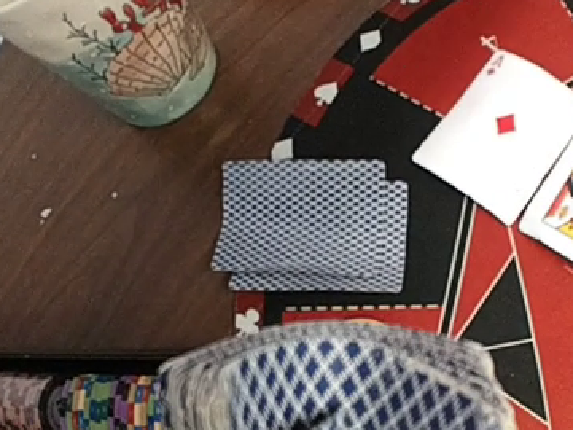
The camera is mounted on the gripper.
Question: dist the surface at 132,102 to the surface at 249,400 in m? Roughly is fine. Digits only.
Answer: 0.25

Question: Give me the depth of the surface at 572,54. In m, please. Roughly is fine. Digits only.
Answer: 0.26

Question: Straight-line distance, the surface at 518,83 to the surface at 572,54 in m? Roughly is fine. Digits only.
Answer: 0.04

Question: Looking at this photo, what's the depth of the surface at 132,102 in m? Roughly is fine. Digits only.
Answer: 0.29

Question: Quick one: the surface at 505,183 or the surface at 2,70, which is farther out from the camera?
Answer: surface at 2,70

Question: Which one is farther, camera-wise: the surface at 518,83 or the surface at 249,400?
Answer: surface at 518,83

